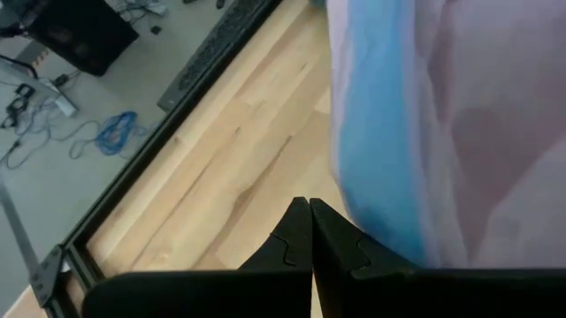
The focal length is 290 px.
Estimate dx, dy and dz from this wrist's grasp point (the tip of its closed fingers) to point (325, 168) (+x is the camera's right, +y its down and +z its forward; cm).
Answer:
(3.6, -1.2, 22.6)

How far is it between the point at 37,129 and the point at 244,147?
2.609m

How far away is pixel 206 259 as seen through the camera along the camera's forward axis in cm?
34.2

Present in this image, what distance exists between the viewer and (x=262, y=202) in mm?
347

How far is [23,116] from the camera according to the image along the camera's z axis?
93.07 inches

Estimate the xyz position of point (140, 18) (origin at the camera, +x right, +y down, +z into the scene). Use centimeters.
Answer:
(-119.9, -118.9, 233.8)

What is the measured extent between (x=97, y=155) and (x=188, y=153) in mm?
1711

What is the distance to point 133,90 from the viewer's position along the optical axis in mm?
1952

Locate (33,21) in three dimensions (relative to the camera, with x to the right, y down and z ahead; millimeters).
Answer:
(-1576, -878, 1771)

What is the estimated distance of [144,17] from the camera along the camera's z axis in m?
2.331

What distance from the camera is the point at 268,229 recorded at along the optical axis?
330 millimetres

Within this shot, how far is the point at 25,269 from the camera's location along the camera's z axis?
1588 millimetres

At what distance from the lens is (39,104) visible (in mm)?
2342

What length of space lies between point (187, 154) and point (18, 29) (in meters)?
2.316

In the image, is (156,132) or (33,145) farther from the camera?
(33,145)

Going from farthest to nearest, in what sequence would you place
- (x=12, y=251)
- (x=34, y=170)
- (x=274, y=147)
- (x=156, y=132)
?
(x=34, y=170)
(x=12, y=251)
(x=156, y=132)
(x=274, y=147)

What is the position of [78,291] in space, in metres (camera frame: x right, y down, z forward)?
(-0.274, 0.172, 0.374)

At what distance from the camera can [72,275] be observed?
385mm

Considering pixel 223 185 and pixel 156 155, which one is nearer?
pixel 223 185

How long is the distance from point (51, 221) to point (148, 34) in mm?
1477

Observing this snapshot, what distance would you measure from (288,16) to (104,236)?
0.444 m

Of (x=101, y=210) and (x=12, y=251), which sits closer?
(x=101, y=210)

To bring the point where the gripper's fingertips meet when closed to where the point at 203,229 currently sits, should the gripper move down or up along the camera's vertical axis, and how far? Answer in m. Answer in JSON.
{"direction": "down", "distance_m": 0.066}

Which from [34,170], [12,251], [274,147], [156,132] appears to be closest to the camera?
[274,147]

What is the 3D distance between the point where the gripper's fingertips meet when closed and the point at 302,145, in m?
0.254

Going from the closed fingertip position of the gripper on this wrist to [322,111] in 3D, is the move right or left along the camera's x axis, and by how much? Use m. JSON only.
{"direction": "right", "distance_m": 0.037}

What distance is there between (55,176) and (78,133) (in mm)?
317
